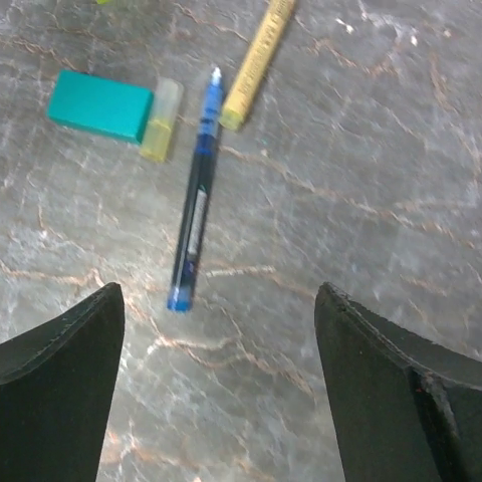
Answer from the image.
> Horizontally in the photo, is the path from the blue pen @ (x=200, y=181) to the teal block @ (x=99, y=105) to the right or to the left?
Left.
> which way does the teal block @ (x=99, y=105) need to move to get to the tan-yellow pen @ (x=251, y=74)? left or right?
Right.
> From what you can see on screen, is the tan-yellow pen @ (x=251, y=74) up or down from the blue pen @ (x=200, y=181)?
Up.
